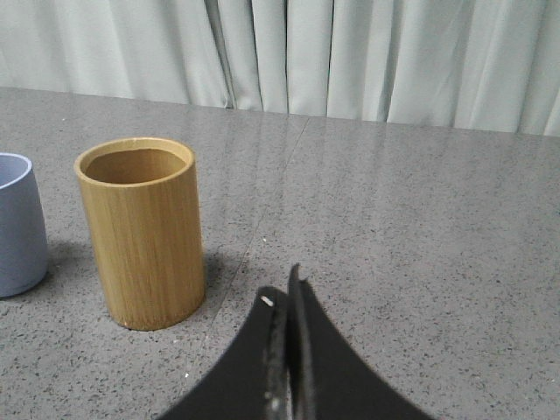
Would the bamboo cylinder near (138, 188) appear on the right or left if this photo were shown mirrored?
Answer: Right.
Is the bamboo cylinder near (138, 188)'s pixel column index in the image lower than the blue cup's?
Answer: No.
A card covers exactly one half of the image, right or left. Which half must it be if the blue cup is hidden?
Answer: Left.
